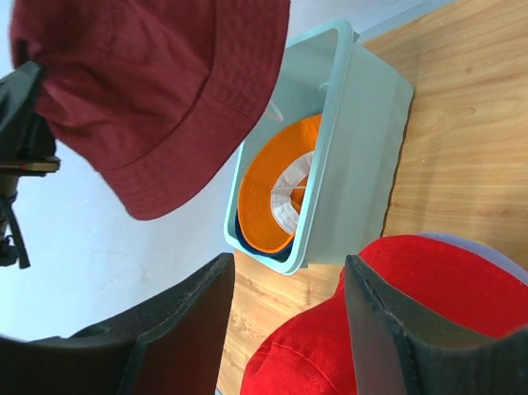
Prompt: Of the red hat seen at 160,74 and the orange hat seen at 272,191, how many sit further right in the photo than the orange hat seen at 272,191: none or one?
Response: None.

Prompt: After img = np.fliplr(img), which side of the red hat seen at 160,74 is the orange hat seen at 272,191 on, right or left?
Response: Left.

Prompt: A robot must accept the correct claim about distance to the camera. Which does it accept: the red hat seen at 160,74 is nearer or the orange hat seen at 272,191 is nearer?
Response: The red hat is nearer.

Prompt: A laser rangefinder at the camera fires one pulse that strikes both the orange hat seen at 272,191 and the red hat seen at 160,74. Does the reflection off the orange hat seen at 272,191 come back earlier?
Response: No.

